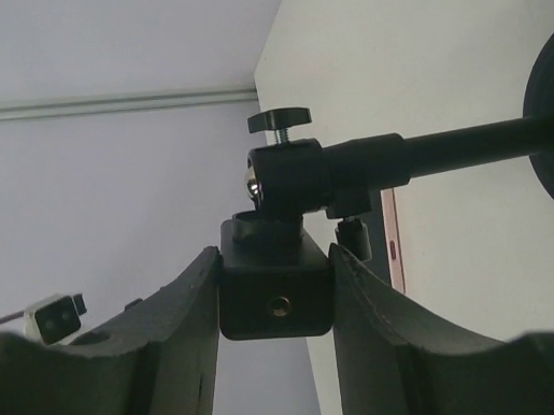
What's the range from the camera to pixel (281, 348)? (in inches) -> Somewhere near 32.2 in.
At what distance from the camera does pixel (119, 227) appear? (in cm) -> Close to 78.7 cm.
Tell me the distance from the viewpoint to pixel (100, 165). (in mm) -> Around 798 mm.
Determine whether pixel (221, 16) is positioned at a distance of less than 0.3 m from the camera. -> No.
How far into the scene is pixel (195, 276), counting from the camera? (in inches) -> 4.4 in from the camera.
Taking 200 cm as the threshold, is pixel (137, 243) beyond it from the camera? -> No.
